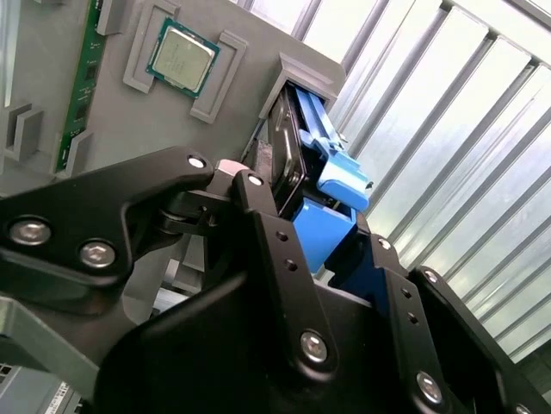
(1) If a detector's box slid from the square metal-capped processor chip at pixel (x=182, y=51) onto the disk by mistake, did it slide left or right?
Solution: right
(2) Suppose something hits the square metal-capped processor chip at pixel (x=182, y=51) on the side next to the disk. Does the square metal-capped processor chip at pixel (x=182, y=51) move right or left in the image?
Solution: left
(3) Is the claim 'the disk is nearer the camera than the fixture' true?
Solution: yes
(4) Would the fixture need a longer hook than the disk to pull it in to the camera?
Solution: yes
